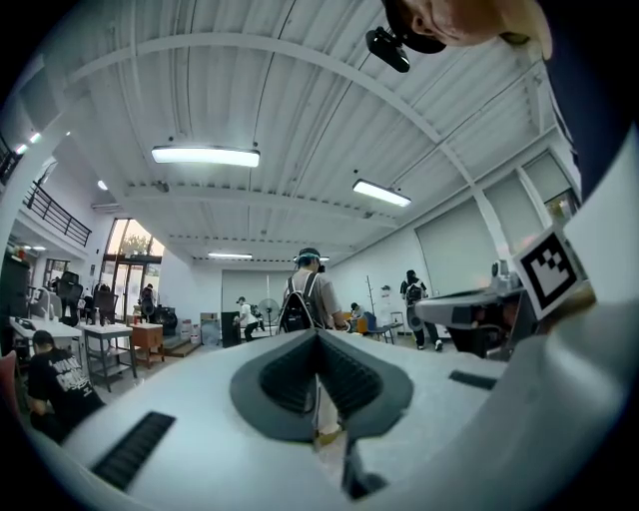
**Question:** What's the z-distance of the point at <203, 283> from the camera (metres)?
**Answer:** 4.14 metres.

**Question:** Determine whether the point at <407, 223> is positioned farther from the camera than the point at <269, 160>. Return a boolean.
**Answer:** True

**Question:** how far away is the point at <428, 230> from the point at <359, 120>
[metres]
**Answer:** 2.96 metres.

**Question:** which is deeper the point at <247, 243> or the point at <428, 230>
**Answer:** The point at <247, 243>.

